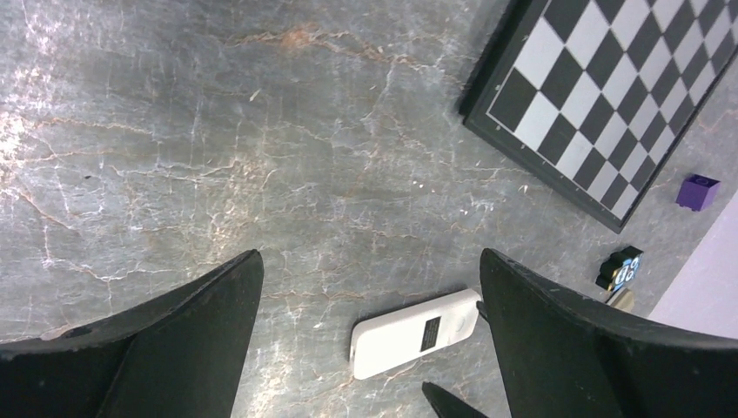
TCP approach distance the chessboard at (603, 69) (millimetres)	197
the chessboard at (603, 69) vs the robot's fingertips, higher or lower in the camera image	higher
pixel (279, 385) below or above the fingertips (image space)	below
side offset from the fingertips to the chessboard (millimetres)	188 right
